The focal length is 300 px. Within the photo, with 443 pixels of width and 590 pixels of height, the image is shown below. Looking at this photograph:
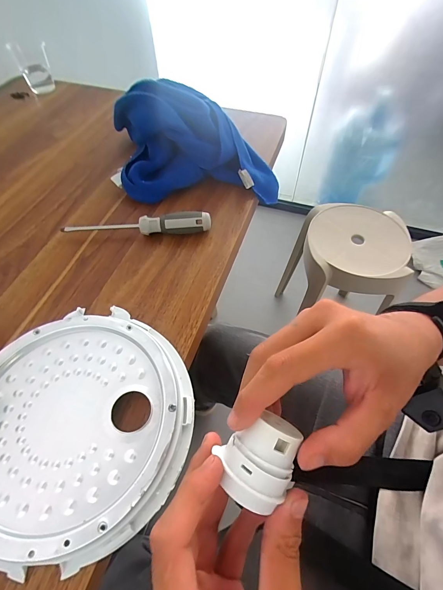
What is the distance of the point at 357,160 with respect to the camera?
1192mm

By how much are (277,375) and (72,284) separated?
0.924ft

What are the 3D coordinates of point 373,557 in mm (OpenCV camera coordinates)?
(151, 260, 299)

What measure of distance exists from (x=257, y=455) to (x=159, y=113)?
423mm

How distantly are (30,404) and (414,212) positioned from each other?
1509mm

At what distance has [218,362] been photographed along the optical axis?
520 millimetres

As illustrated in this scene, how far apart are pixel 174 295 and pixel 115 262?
0.297 feet

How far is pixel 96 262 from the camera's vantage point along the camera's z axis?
1.197 ft

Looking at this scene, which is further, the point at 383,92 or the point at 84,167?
the point at 383,92

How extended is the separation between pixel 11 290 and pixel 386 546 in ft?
1.56

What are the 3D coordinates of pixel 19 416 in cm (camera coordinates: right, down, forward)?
(-17.1, 10.3, 25.5)

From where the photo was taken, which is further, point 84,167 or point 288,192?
point 288,192

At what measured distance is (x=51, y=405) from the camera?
261 millimetres

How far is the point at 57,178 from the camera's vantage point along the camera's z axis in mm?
466

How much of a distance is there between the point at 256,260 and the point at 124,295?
0.98m

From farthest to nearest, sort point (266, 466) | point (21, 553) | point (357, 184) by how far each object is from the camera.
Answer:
point (357, 184), point (21, 553), point (266, 466)

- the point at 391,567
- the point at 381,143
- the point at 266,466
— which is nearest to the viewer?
the point at 266,466

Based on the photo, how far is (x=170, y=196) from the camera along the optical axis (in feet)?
1.41

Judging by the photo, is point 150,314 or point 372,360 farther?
point 150,314

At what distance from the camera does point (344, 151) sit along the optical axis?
1178 mm

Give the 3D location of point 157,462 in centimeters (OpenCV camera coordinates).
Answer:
(-4.9, 12.6, 22.8)

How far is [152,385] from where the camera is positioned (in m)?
0.27

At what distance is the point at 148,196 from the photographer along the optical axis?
42.2 centimetres
